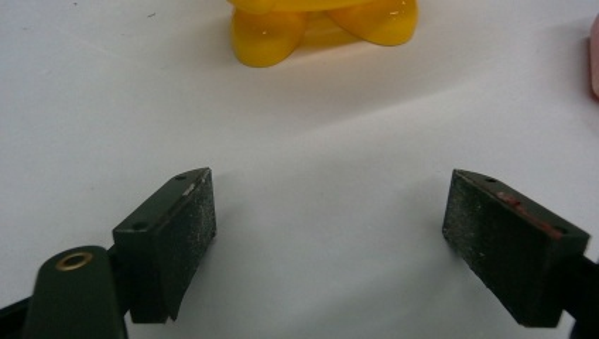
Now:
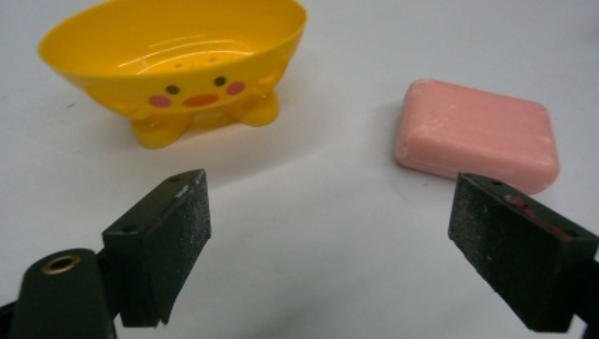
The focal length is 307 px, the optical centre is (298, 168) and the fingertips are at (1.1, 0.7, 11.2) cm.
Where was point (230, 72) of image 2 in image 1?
out of view
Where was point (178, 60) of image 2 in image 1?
out of view
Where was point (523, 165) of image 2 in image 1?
out of view
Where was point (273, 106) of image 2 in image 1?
[410, 20]
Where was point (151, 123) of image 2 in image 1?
[261, 31]
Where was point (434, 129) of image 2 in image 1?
out of view
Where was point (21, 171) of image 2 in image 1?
[101, 88]
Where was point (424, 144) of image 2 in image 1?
out of view
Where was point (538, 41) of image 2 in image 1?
out of view
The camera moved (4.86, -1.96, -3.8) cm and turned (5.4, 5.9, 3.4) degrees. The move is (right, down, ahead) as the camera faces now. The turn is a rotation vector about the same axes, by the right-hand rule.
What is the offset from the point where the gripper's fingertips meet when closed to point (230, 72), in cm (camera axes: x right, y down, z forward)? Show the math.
In image 1: out of view, so can't triangulate
Depth ≈ 13.8 cm
Right of the camera = (x - centre x) × depth / focal length = (230 - 298) × 13.8 / 307 = -3.1 cm
Down from the camera = (y - centre y) × depth / focal length = (72 - 168) × 13.8 / 307 = -4.3 cm
Offset = (right, down, depth) - fingertips = (-3.1, -4.3, 13.8) - (1.1, 0.7, 11.2) = (-4.2, -5.0, 2.6) cm
Between the fingers? no
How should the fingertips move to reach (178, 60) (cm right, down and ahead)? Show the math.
In image 1: out of view, so can't triangulate
Depth ≈ 18.0 cm
Right of the camera = (x - centre x) × depth / focal length = (178 - 298) × 18.0 / 307 = -7.0 cm
Down from the camera = (y - centre y) × depth / focal length = (60 - 168) × 18.0 / 307 = -6.3 cm
Offset = (right, down, depth) - fingertips = (-7.0, -6.3, 18.0) - (1.1, 0.7, 11.2) = (-8.1, -7.0, 6.8) cm
Between the fingers? no
